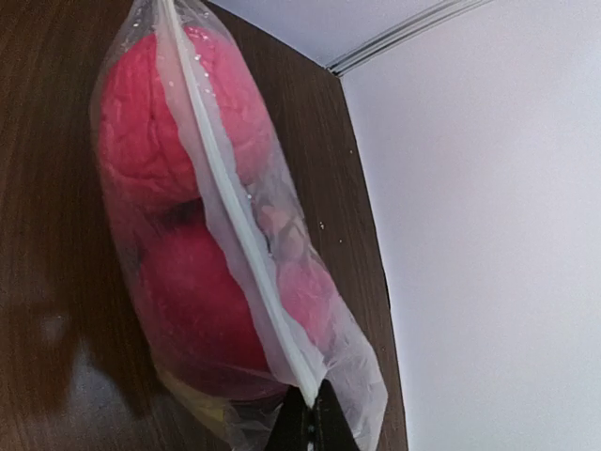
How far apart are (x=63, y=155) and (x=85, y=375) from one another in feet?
0.599

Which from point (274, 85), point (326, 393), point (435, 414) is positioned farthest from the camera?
point (435, 414)

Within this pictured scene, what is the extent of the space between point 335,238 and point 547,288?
1.242 feet

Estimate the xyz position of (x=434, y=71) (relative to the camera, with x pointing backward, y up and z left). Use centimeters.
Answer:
(-57.3, 31.4, -26.8)

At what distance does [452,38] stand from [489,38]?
83 mm

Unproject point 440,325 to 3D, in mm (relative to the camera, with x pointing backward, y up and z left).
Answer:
(-539, -190, -254)

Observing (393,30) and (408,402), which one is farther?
(393,30)

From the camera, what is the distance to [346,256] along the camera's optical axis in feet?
1.652

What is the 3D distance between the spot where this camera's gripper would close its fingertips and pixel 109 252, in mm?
220

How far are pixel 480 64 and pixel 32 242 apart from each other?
0.725m

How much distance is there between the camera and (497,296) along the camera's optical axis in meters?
0.479

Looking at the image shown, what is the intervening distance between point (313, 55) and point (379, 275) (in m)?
0.506

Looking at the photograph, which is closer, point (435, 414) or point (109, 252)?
point (109, 252)

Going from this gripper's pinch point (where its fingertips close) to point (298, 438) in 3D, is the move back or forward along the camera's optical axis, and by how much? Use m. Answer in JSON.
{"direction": "back", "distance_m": 0.031}

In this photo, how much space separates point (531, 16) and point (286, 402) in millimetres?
742

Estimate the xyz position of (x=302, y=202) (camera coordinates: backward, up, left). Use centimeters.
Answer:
(-45.4, 3.0, 0.3)

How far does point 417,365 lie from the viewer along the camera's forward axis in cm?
55.8

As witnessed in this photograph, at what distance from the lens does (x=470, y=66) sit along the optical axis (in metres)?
0.523

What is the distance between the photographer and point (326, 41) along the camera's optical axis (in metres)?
0.628

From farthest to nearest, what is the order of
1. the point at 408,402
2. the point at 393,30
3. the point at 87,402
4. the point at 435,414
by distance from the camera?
the point at 393,30, the point at 408,402, the point at 435,414, the point at 87,402

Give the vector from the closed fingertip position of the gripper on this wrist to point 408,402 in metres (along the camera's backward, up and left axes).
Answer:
(-0.464, -0.310, -0.208)

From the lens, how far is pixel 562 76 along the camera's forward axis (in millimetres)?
407

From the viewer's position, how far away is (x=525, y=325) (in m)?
0.440

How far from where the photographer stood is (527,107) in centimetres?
45.5

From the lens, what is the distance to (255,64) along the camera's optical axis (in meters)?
0.456

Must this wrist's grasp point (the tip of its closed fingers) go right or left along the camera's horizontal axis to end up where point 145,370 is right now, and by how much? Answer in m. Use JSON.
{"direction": "left", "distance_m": 0.137}

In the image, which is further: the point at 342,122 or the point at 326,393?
the point at 342,122
